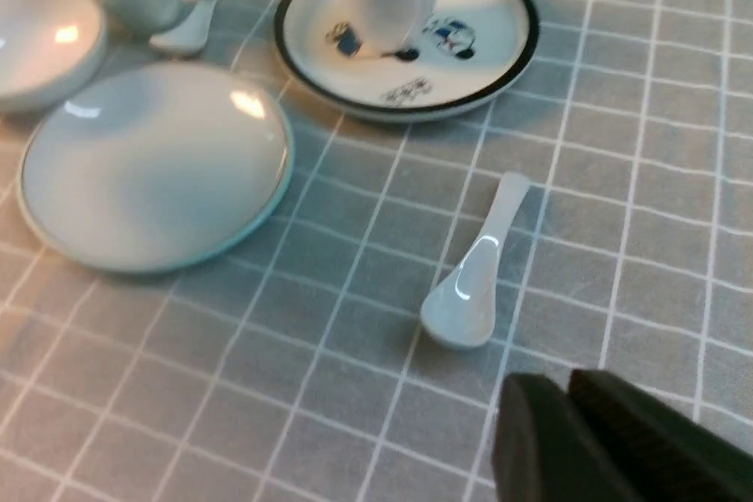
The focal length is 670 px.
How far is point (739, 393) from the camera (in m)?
0.354
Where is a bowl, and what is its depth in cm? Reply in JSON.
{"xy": [29, 33], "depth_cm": 54.0}
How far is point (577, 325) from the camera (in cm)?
37.9
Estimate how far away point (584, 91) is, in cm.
47.0
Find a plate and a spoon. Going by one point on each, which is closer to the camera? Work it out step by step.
Plate: pixel (155, 173), depth: about 44.5 cm
Spoon: pixel (459, 302), depth: about 36.9 cm
Comparison: 36.9 < 44.5
Closer: spoon
